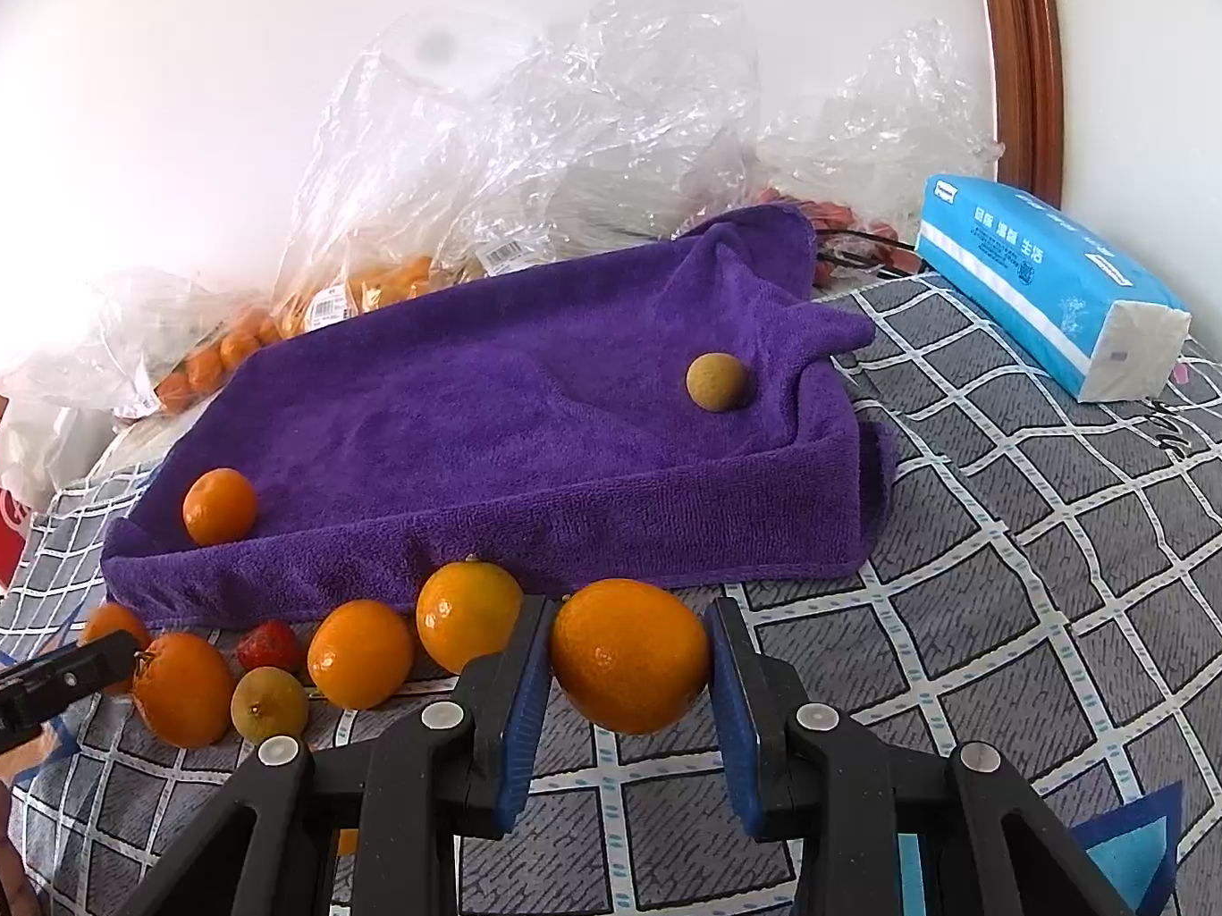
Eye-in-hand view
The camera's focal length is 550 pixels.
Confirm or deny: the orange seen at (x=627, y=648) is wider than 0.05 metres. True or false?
false
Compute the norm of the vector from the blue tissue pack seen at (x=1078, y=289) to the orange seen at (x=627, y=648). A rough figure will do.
The segment joining the blue tissue pack seen at (x=1078, y=289) and the orange seen at (x=627, y=648) has a length of 0.23 metres.
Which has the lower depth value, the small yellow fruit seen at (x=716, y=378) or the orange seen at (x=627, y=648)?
For the small yellow fruit seen at (x=716, y=378) versus the orange seen at (x=627, y=648), closer to the camera is the orange.
